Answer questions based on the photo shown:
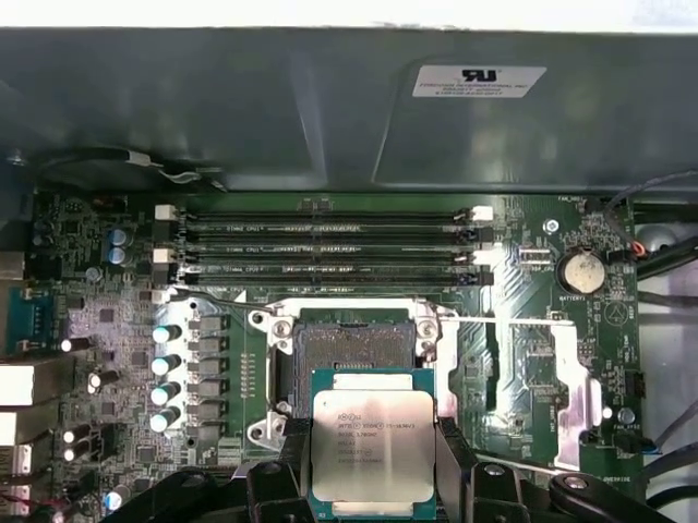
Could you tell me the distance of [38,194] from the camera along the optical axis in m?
0.215

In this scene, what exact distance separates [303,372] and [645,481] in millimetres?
164

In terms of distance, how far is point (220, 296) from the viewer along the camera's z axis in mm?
213

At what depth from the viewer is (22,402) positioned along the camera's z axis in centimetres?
18.0

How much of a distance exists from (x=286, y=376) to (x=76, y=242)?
12.4 centimetres

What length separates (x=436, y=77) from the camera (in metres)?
0.106

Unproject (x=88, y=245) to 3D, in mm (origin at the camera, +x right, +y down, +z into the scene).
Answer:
(-128, -10, 214)

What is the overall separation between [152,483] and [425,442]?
140 millimetres

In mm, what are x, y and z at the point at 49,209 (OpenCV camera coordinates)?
(-149, -28, 214)

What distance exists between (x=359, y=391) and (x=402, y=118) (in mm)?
93

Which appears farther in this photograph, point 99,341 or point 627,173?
point 99,341

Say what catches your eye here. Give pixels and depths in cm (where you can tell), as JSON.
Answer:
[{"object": "fine wire lever", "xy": [242, 304]}, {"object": "green motherboard", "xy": [545, 295], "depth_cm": 21.5}, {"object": "cpu cover", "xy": [570, 381], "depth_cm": 16.8}, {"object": "round coin battery", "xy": [578, 271], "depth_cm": 21.0}]

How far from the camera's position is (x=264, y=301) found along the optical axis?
0.698 feet

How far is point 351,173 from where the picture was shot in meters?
0.192

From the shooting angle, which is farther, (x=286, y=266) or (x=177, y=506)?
(x=286, y=266)

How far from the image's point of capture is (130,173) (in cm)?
18.9

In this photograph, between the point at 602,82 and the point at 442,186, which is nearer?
the point at 602,82

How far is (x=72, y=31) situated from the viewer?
0.070 meters
